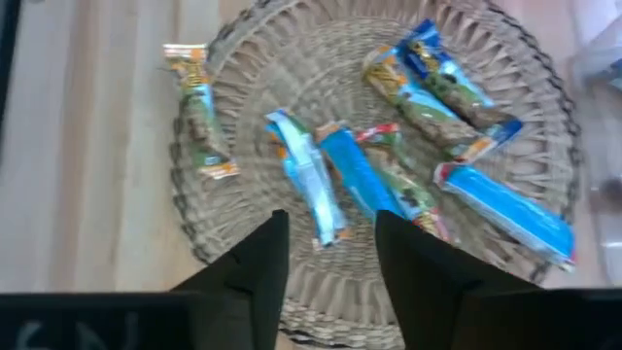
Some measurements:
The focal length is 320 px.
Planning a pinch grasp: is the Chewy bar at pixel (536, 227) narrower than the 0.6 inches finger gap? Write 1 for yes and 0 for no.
0
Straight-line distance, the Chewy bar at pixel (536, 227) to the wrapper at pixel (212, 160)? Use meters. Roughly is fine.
0.27 meters
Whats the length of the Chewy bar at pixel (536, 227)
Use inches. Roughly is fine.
5 inches
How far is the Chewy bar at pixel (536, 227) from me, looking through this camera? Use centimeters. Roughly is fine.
25 centimeters
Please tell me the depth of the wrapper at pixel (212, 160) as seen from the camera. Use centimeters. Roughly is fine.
28 centimeters
